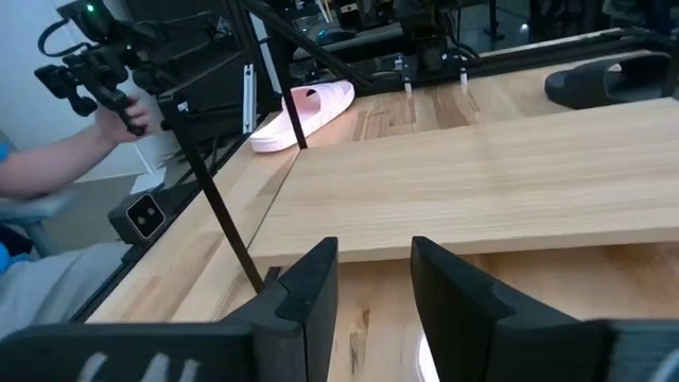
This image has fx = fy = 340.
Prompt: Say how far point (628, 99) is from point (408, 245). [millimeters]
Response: 362 millimeters.

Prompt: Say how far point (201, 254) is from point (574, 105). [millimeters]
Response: 513 millimeters.

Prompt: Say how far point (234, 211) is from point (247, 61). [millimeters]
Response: 401 millimeters.

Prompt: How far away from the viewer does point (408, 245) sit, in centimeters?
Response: 24.6 centimeters.

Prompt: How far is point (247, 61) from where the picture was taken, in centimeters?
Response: 70.1 centimeters.

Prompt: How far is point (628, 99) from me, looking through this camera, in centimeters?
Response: 40.4 centimeters.

